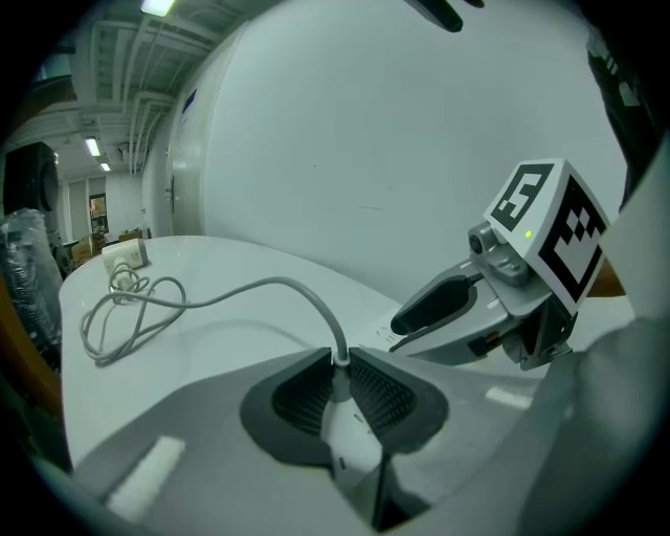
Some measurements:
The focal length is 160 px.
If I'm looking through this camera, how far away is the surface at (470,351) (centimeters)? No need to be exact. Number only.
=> 8
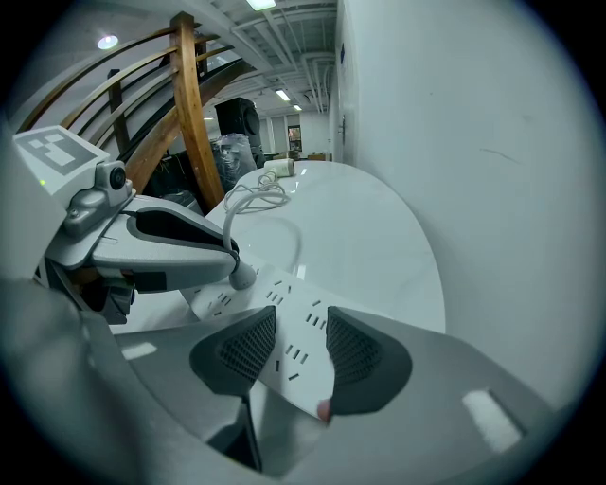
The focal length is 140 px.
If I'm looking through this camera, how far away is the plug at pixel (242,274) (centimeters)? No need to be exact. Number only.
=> 14
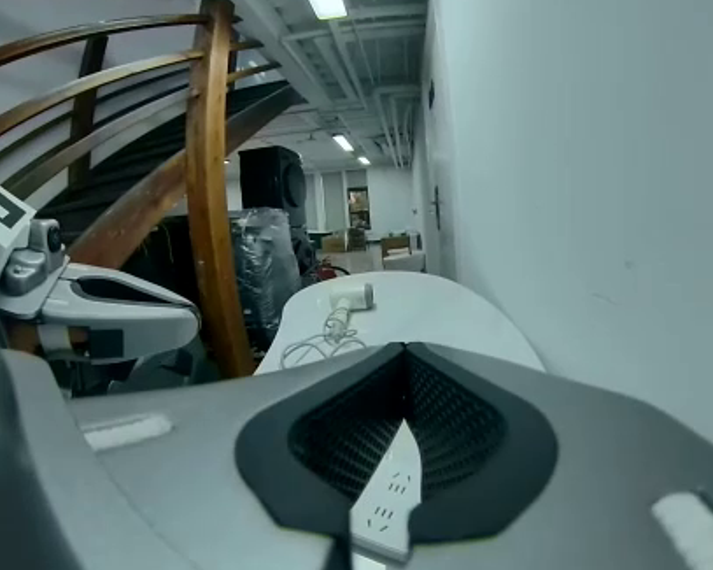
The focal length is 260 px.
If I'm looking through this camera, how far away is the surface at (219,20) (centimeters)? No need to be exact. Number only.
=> 91
